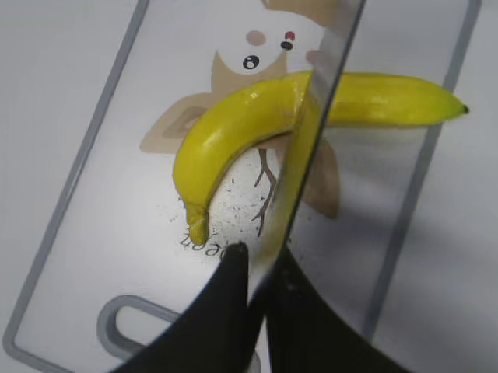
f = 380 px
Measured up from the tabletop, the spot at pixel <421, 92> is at 3.2 cm.
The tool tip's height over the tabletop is 13.7 cm.
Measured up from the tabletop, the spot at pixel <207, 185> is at 2.7 cm.
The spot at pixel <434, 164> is 0.0 cm above the tabletop.
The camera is 25.8 cm above the tabletop.
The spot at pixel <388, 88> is 3.4 cm above the tabletop.
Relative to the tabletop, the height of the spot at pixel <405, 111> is 3.2 cm.
